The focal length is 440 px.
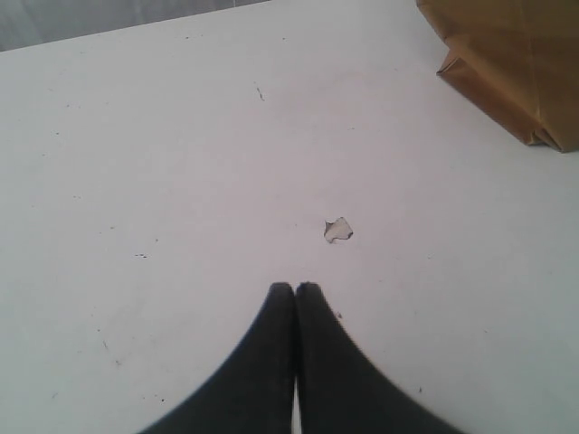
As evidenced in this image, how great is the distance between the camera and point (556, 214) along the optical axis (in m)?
0.324

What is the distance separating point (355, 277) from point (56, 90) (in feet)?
1.490

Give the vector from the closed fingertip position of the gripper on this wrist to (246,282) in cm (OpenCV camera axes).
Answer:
(-3.0, 2.6, 18.2)

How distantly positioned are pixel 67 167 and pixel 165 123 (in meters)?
0.103

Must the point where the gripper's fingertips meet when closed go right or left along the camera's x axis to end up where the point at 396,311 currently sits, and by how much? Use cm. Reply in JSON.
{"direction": "right", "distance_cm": 6.5}

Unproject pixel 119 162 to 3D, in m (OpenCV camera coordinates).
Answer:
(-0.158, -0.033, 0.422)

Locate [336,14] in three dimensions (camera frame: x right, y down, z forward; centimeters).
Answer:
(6.9, -26.2, 64.2)

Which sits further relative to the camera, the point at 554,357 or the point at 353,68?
the point at 353,68

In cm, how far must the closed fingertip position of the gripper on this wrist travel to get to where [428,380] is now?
15.6

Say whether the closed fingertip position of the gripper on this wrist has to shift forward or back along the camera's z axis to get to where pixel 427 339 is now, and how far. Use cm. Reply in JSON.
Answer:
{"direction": "forward", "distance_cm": 13.8}

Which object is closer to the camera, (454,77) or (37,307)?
(37,307)

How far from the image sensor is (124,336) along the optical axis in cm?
27.8

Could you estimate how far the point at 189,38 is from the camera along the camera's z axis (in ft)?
2.072

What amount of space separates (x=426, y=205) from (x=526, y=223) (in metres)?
0.069

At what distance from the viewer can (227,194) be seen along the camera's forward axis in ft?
1.218

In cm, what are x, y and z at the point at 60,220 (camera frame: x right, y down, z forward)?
(-18.6, 1.9, 36.8)

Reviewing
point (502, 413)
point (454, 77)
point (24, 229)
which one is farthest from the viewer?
point (454, 77)

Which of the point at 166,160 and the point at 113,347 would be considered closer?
the point at 113,347

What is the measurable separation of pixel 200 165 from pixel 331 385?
35.1cm

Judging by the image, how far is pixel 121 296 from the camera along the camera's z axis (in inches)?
11.90

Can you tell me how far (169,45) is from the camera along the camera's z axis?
619 millimetres

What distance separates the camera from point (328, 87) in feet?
1.604

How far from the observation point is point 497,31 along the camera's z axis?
1.138 ft

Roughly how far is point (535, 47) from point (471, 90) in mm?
101

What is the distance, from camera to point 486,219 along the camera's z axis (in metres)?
0.326

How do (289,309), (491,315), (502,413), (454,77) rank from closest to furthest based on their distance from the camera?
1. (289,309)
2. (502,413)
3. (491,315)
4. (454,77)
